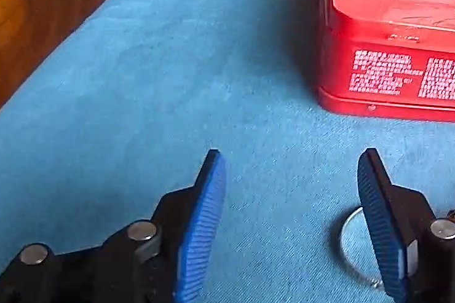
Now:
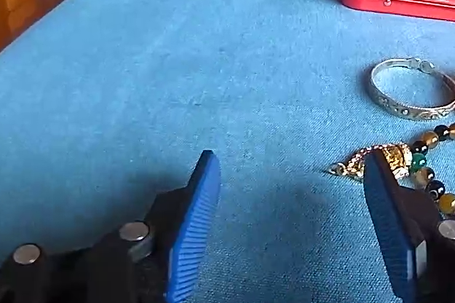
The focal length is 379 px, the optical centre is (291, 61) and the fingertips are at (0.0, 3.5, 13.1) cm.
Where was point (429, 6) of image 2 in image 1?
[420, 110]
